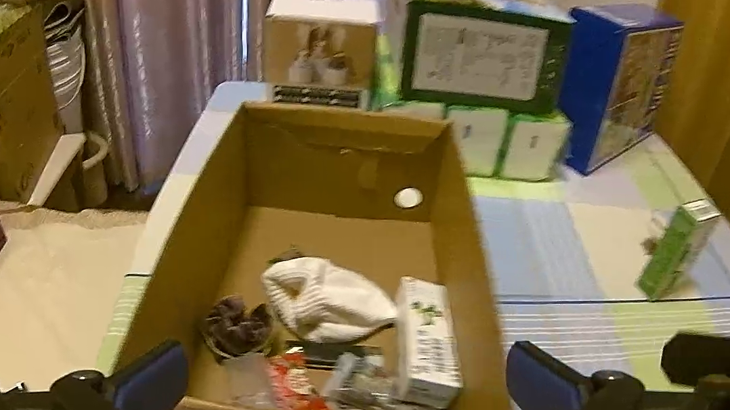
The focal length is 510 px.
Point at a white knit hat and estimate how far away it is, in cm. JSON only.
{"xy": [330, 305], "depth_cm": 40.6}
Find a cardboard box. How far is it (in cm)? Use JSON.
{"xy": [292, 176], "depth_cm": 53.9}
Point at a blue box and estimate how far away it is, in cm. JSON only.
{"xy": [624, 48], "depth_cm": 55.6}
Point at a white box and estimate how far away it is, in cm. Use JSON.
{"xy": [431, 381], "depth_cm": 34.0}
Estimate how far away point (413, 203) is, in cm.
55.4
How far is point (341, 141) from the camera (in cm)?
50.6
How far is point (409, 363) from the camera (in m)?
0.353
